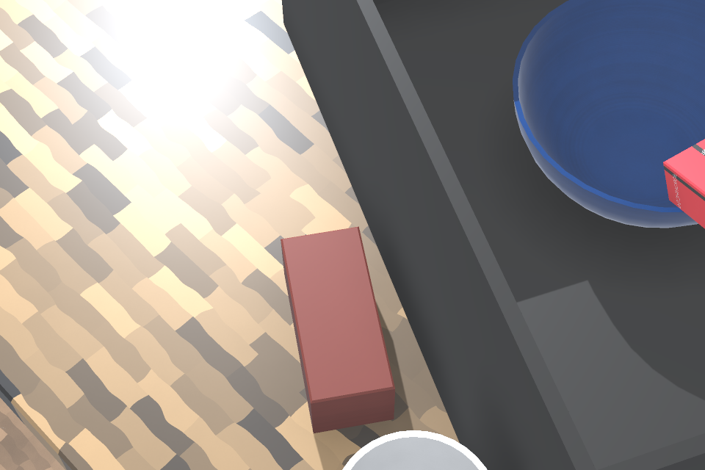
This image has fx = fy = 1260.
- viewer distance to the bowl seen at x=614, y=102: 76 centimetres
- depth to the block seen at x=338, y=330: 64 centimetres
- camera range to pixel x=515, y=374: 51 centimetres
- measured depth of pixel x=374, y=349: 64 centimetres
- estimated depth of pixel x=480, y=452: 61 centimetres
- real distance pixel x=297, y=268 to the block seen at x=338, y=330: 4 centimetres
- pixel x=490, y=111 observed depth: 76 centimetres
